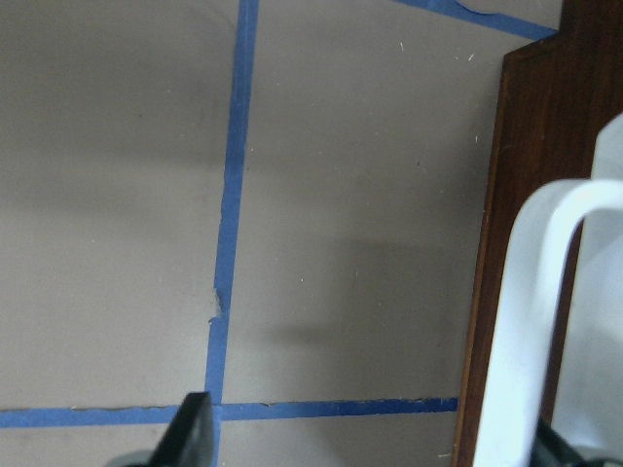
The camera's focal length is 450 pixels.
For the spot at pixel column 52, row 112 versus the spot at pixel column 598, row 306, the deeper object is the spot at pixel column 52, row 112.
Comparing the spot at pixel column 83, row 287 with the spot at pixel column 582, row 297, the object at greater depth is the spot at pixel column 83, row 287.
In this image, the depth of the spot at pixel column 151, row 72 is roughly 221 mm.
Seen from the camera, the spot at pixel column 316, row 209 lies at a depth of 255 mm.
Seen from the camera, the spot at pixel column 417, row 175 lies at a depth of 270 mm.
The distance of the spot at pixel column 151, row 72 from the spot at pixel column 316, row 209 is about 110 mm.
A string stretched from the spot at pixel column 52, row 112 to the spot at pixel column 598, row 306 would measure 255 mm.
